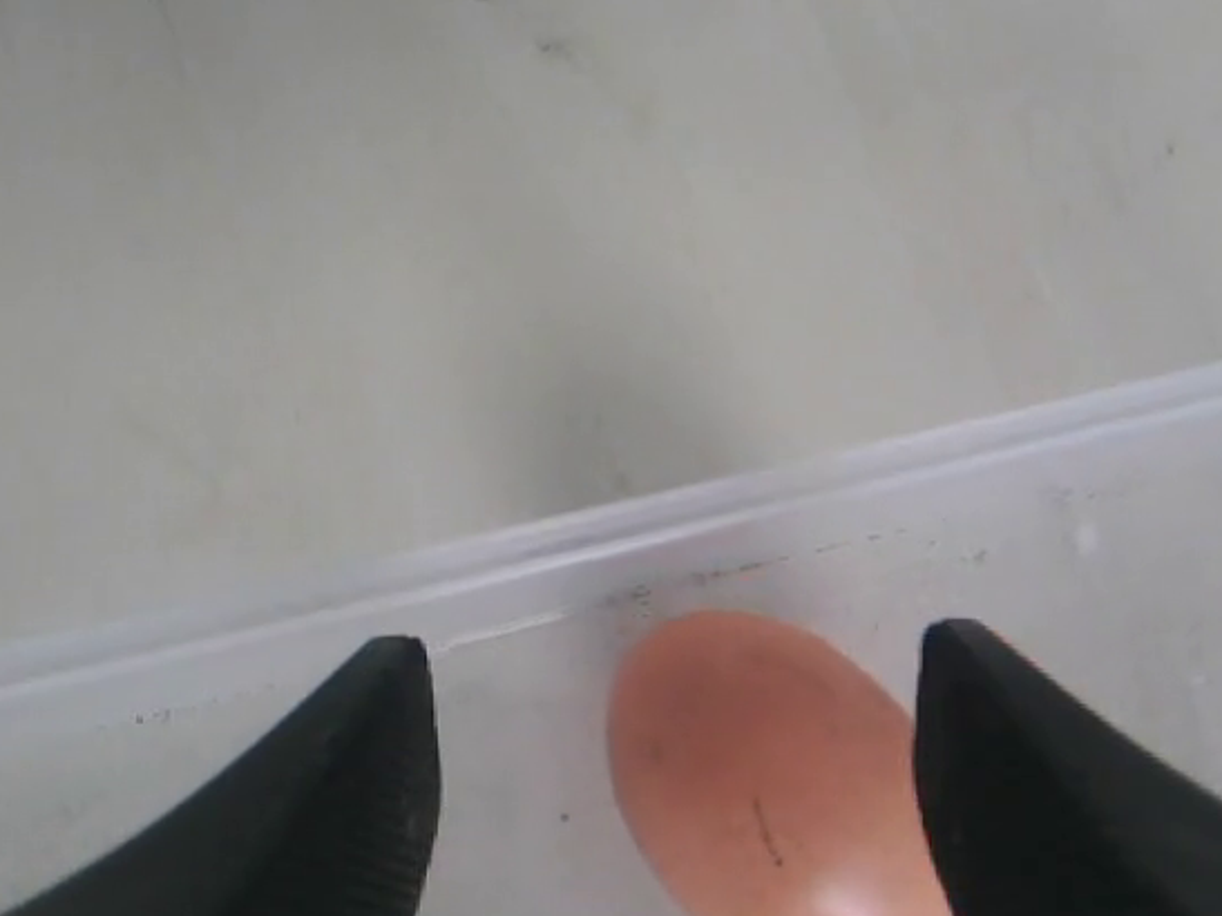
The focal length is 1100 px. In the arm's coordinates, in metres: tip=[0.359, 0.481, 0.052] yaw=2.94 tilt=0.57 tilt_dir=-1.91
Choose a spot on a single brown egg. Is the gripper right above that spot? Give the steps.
Single brown egg: at (771, 792)
Where the gripper would land: (641, 694)
Gap right in the image ≈ 0.016 m
Gap up in the image ≈ -0.011 m
Image right, in the arm's axes = (cos(yaw), sin(yaw)) = (cos(2.94), sin(2.94)) = (-0.980, 0.200)
Image up, in the arm's axes = (-sin(yaw), cos(yaw)) = (-0.200, -0.980)
Move = gap right × image right + gap up × image up = 0.016 × (-0.980, 0.200) + (-0.011) × (-0.200, -0.980) = (-0.013, 0.014) m
Target = tip + move = (0.359, 0.481) + (-0.013, 0.014) = (0.346, 0.495) m
Distance to move = √((-0.013)² + 0.014²) = 0.019 m
Lined up (within 0.02 m)? 0.019 < 0.02, so yes
